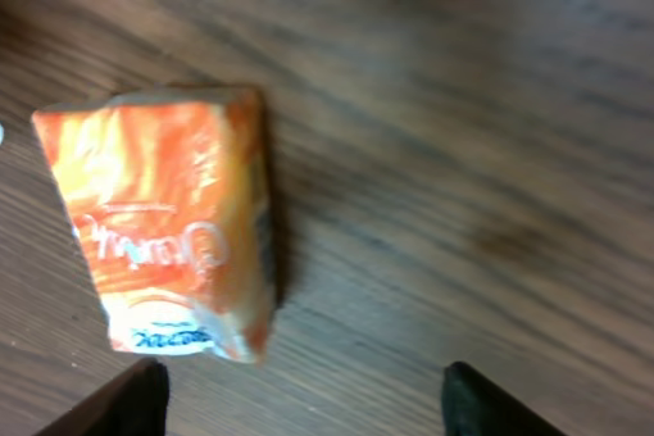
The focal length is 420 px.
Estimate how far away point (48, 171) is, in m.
0.142
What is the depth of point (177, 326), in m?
0.113
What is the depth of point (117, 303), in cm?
11.6
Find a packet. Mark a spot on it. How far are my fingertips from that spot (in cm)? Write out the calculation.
Where the fingertips would meet: pixel (313, 381), depth ~ 9.5 cm
Packet: pixel (154, 153), depth ~ 9.4 cm
Forward = object depth - fingertip depth = 9.4 - 9.5 = -0.1 cm
Right of the fingertips ~ -3.6 cm
Down from the fingertips ~ -5.2 cm
Distance = sqrt(forward**2 + right**2 + down**2) = sqrt((-0.1)**2 + (-3.6)**2 + (-5.2)**2) = 6.3 cm
